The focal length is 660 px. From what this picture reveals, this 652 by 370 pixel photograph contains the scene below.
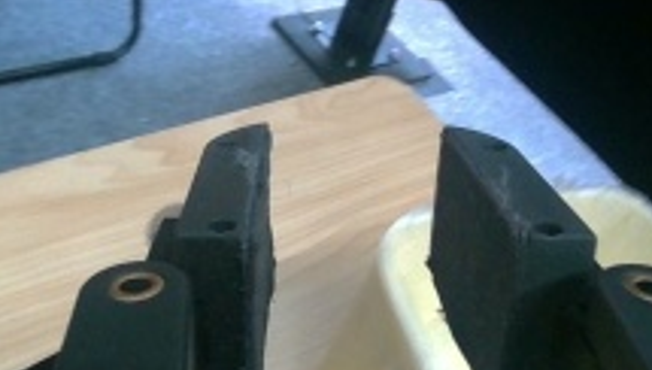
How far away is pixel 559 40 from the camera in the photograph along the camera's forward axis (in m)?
1.344

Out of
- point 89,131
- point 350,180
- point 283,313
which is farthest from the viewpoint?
point 89,131

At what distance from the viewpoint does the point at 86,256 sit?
36.6cm

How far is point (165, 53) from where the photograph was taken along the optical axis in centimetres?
138.9

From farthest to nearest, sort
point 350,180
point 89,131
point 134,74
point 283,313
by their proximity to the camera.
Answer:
point 134,74 > point 89,131 > point 350,180 > point 283,313

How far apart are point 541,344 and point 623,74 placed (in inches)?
51.02

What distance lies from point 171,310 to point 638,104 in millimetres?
1310

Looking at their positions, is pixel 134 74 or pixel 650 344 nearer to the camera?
pixel 650 344

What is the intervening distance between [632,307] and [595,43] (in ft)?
4.369

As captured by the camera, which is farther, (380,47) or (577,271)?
(380,47)

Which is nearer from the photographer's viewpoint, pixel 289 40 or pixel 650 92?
pixel 650 92

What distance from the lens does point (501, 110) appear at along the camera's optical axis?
5.367ft

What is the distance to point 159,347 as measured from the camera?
0.064 metres

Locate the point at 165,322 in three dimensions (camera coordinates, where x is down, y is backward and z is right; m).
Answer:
(0.014, -0.067, -0.016)

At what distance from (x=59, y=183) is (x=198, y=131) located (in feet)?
0.344

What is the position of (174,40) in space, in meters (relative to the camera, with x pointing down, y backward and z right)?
(-0.318, -1.423, -0.335)

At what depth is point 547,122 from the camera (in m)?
1.653

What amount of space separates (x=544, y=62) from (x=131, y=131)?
0.854 meters

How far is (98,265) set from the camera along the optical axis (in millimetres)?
365

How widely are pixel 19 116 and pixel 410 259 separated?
1.094 meters

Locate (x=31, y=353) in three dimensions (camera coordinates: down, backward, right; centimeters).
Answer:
(8.4, -32.2, -14.6)

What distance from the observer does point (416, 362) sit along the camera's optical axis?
0.222 metres

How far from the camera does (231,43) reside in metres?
1.479
